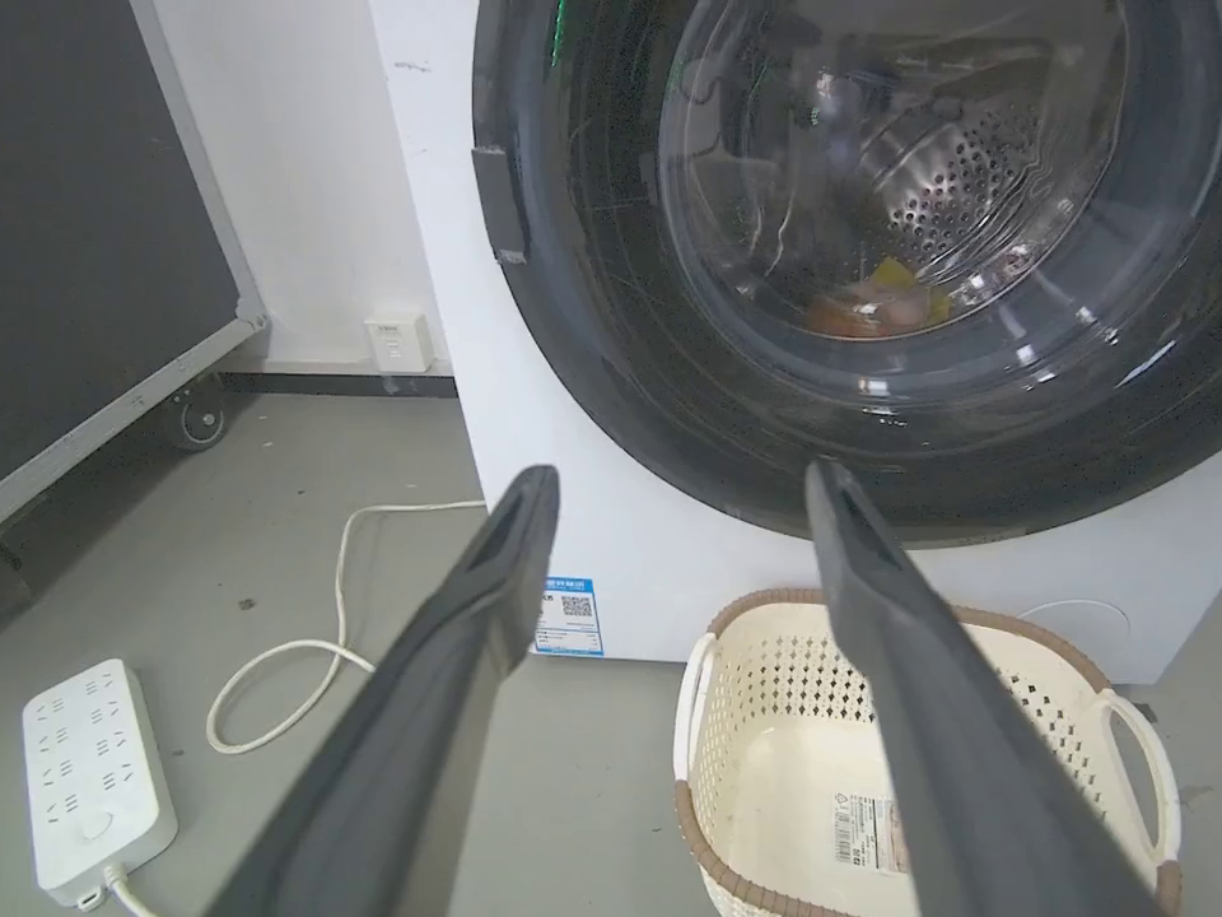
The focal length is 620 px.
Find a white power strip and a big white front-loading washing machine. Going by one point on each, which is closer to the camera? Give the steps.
White power strip: at (98, 791), depth ~ 52.3 cm
Big white front-loading washing machine: at (969, 243), depth ~ 40.5 cm
Comparison: 40.5 < 52.3
Closer: big white front-loading washing machine
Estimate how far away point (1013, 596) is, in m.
0.52
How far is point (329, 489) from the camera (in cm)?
92.7
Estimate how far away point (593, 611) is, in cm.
58.2
